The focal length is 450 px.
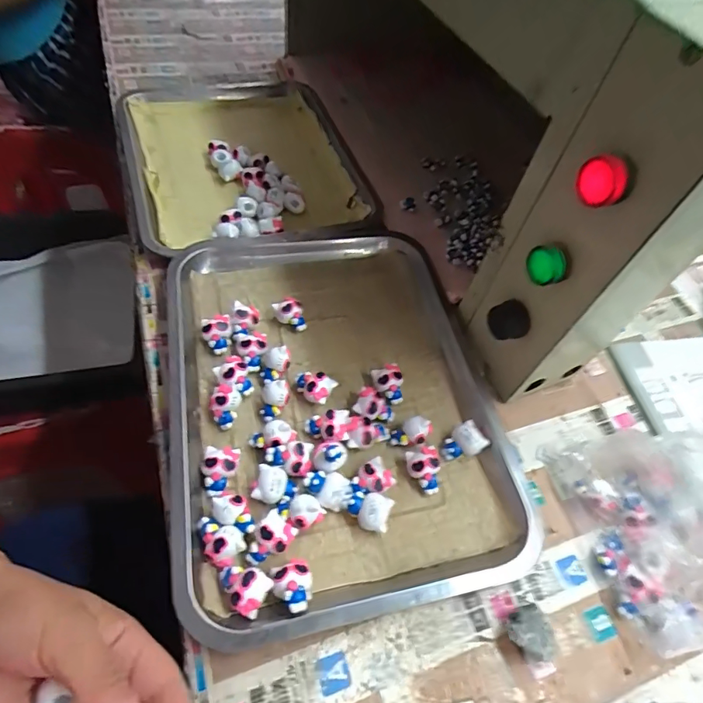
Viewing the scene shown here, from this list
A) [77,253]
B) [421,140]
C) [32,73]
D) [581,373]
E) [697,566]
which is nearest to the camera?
[697,566]

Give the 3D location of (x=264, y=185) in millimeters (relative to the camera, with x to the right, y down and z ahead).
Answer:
(-103, -199, 544)

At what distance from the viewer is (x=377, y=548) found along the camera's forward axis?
0.328m

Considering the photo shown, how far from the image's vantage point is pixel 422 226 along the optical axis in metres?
0.530

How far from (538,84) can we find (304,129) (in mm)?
438

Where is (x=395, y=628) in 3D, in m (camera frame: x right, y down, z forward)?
(0.030, 0.187, 0.306)

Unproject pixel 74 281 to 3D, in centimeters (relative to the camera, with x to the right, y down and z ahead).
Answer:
(-44.8, -11.3, 73.4)

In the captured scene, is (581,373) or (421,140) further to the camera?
(421,140)

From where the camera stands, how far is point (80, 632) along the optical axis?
0.226 meters

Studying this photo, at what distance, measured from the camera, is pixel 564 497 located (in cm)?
37.6

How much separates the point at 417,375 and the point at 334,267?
152mm

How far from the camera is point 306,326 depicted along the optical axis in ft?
1.409

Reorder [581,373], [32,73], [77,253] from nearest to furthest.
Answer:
[581,373] < [77,253] < [32,73]

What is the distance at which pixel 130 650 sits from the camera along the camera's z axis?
24.6 cm

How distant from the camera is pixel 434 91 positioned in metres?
1.090

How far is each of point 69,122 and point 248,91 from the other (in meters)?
0.527

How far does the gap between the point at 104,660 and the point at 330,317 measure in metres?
0.311

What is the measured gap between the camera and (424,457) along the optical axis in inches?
13.93

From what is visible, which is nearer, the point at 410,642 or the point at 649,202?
the point at 649,202

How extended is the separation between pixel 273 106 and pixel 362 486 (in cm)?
59.6

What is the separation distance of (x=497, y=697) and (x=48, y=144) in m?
1.288

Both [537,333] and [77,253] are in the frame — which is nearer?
[537,333]

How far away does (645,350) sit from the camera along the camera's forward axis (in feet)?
1.544
